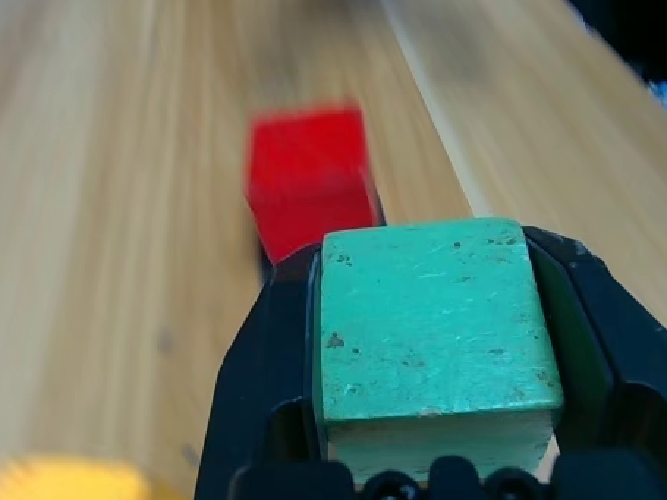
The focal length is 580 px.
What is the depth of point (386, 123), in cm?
25.6
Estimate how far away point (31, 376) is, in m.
0.190
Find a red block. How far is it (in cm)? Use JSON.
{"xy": [310, 186], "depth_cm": 18.1}
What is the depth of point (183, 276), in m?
0.211
